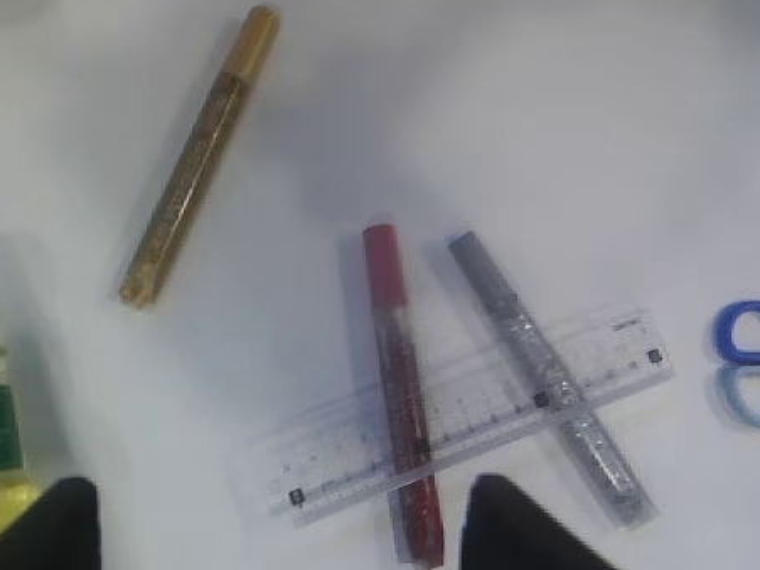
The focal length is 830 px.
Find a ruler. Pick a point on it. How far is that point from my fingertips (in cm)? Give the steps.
Where the fingertips would meet: at (282, 533), depth ~ 12.0 cm
Ruler: at (324, 461), depth ~ 31.2 cm
Forward = object depth - fingertip depth = 31.2 - 12.0 = 19.2 cm
Right of the fingertips ~ 1.9 cm
Down from the fingertips ~ 2.3 cm
Straight-line distance = sqrt(forward**2 + right**2 + down**2) = sqrt(19.2**2 + 1.9**2 + 2.3**2) = 19.4 cm
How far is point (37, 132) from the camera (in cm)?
32.3
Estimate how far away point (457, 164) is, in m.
0.343
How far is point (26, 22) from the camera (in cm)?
33.0
